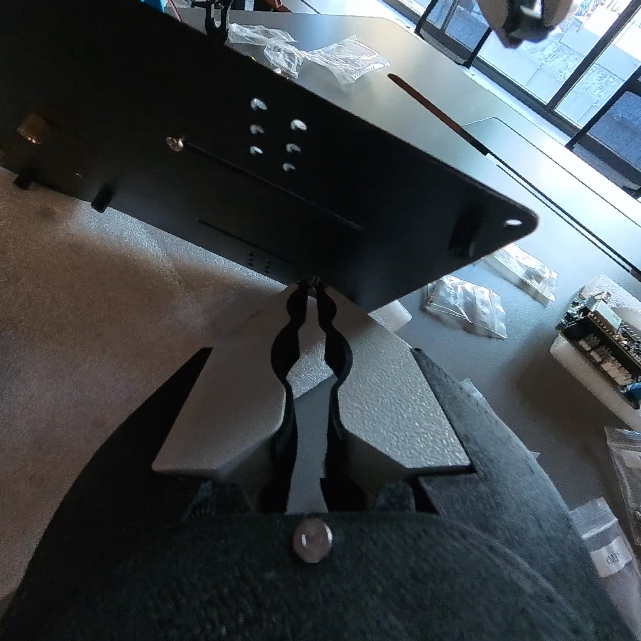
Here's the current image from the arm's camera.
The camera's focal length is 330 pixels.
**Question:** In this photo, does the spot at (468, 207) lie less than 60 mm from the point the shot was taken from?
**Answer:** No

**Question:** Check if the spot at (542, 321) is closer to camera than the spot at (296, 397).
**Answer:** No

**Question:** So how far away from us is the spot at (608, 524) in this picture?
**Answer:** About 178 mm

